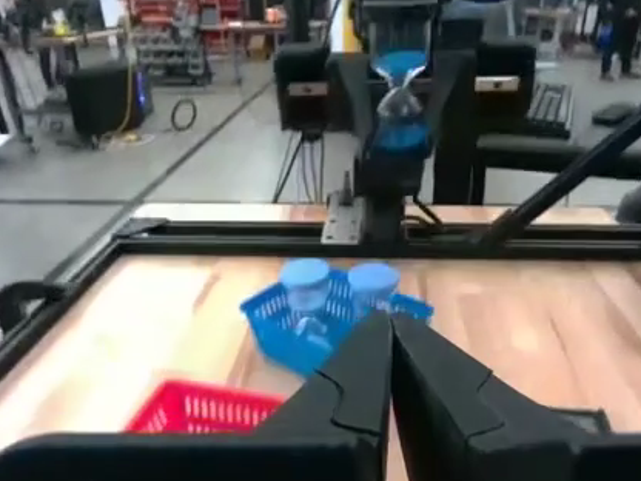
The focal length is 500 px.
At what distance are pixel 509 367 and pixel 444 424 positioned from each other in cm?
46.6

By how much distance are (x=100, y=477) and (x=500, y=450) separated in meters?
0.04

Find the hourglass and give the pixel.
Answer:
(401,107)

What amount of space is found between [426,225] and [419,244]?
45 mm

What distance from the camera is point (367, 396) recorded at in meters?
0.07

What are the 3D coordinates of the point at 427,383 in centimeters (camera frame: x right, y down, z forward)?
(1.6, 2.1, 7.2)

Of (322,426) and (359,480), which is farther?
(322,426)

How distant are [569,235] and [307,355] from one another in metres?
0.43

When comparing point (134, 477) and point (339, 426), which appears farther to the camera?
point (339, 426)

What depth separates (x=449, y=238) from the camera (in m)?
0.68

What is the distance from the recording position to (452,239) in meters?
0.68

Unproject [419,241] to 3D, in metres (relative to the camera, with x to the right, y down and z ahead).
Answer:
(0.136, 0.001, 0.675)

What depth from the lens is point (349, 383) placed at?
0.07 metres

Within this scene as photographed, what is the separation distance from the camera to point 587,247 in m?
0.65

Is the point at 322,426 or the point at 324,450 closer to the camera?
the point at 324,450

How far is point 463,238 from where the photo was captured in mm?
673

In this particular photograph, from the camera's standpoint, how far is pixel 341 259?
26.90 inches

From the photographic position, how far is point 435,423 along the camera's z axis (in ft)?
0.23
